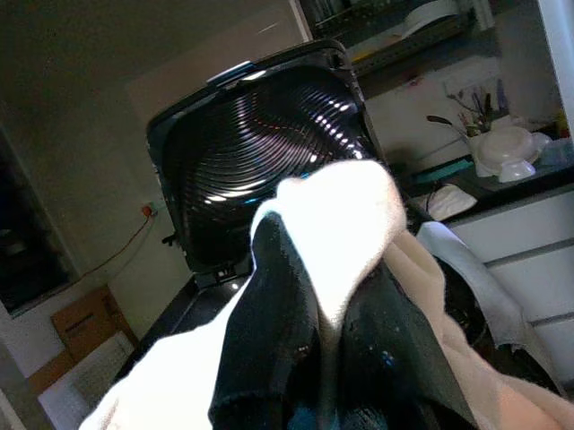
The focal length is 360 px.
Input: Need the farther of the spot at pixel x=515, y=164 and the spot at pixel x=369, y=303 from the camera.
1. the spot at pixel x=369, y=303 2. the spot at pixel x=515, y=164
Output: 2. the spot at pixel x=515, y=164
Input: Estimate the camera's range to the spot at pixel x=327, y=236.
1. 7 cm 2. 10 cm
Output: 1. 7 cm
Input: please estimate depth for the spot at pixel x=326, y=269
1. 11 cm 2. 7 cm
Output: 2. 7 cm
Input: How far does the spot at pixel x=235, y=140 lie from the point of view of this shot?
1. 20 cm 2. 77 cm 3. 40 cm
Output: 2. 77 cm
Input: What's the distance to the spot at pixel x=343, y=299 from the camera position?
1. 11 cm 2. 6 cm 3. 4 cm 4. 2 cm
Output: 2. 6 cm
Input: What's the range from the camera to the spot at pixel x=340, y=277?
1. 6 cm 2. 2 cm 3. 11 cm 4. 4 cm
Output: 1. 6 cm
